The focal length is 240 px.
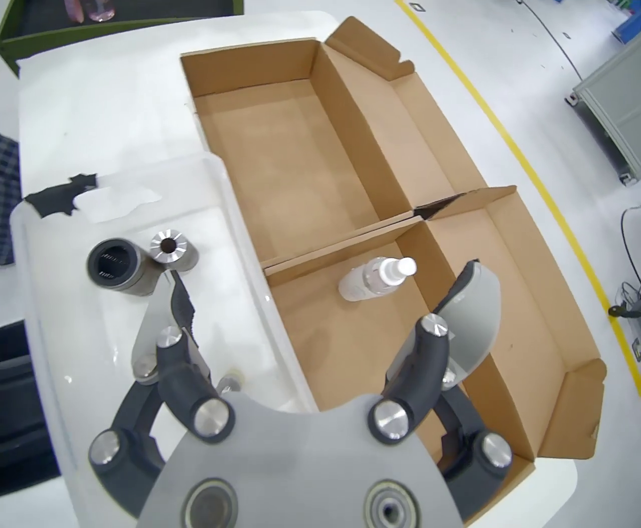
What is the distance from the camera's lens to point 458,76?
1589 mm

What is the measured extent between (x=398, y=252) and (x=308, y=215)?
0.15 metres

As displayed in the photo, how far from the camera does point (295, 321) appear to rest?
306mm

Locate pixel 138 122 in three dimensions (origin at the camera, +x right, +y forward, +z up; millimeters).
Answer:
(-260, 346, 201)

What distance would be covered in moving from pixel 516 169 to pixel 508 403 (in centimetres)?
174.8

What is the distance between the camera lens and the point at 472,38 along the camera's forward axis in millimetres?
1825

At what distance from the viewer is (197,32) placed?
0.41 m

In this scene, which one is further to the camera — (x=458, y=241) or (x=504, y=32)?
(x=504, y=32)

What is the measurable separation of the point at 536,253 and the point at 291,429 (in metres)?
0.51

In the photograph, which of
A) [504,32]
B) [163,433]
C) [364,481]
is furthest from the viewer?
[504,32]

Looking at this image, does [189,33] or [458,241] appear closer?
[458,241]

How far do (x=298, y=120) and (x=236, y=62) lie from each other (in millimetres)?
122

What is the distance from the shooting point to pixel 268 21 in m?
0.45

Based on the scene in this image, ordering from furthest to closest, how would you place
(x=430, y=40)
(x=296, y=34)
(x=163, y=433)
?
(x=430, y=40), (x=296, y=34), (x=163, y=433)

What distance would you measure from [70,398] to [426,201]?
1.616ft

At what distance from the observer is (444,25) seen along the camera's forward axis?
177.7cm

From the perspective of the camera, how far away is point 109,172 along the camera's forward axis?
32.0 centimetres

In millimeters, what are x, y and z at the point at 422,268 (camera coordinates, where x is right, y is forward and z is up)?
(155, 329, -19)

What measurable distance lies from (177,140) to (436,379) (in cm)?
42.2

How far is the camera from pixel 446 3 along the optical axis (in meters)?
1.92

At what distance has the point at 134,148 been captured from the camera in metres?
0.34

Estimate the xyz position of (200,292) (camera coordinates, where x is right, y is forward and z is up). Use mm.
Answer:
(-140, 300, -47)

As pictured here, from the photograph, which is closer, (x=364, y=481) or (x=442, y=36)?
(x=364, y=481)
